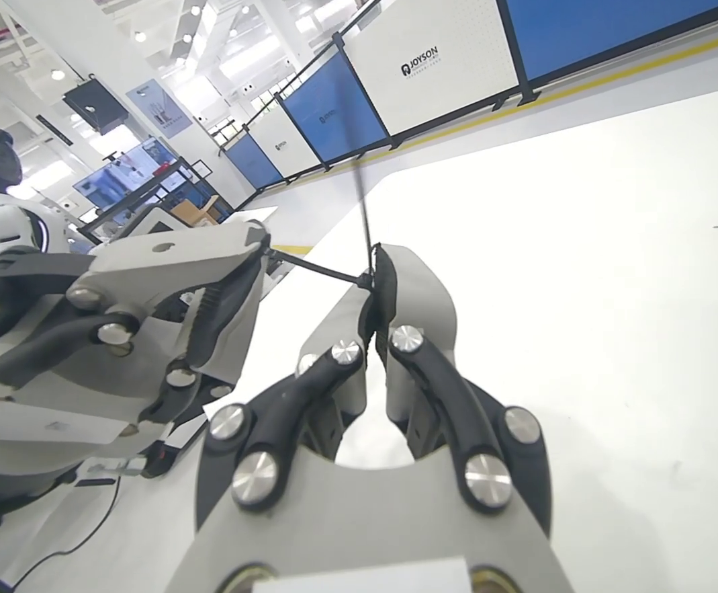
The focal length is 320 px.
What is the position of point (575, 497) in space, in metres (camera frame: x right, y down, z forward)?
(0.117, 0.106, 0.160)

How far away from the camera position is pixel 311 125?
3408 mm

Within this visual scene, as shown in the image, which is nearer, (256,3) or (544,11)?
(544,11)

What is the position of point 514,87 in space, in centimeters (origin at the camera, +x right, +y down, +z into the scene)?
(111.5, -148.1, 192.4)

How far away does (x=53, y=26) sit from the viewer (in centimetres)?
297.5

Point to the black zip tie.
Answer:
(324, 267)

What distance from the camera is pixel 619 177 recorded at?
276 mm

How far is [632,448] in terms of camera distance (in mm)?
158

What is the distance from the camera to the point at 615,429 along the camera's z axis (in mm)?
166

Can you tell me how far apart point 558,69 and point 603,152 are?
2.13 metres

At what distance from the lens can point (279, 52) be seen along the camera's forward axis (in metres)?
5.13

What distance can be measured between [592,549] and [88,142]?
5.97 metres

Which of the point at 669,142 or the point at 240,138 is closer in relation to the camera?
the point at 669,142

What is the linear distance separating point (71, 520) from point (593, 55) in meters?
3.97

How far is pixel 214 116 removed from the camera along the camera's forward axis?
520.6 cm

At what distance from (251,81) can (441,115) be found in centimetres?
438.5

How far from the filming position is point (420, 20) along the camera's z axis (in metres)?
1.98

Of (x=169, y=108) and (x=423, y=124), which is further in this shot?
(x=169, y=108)
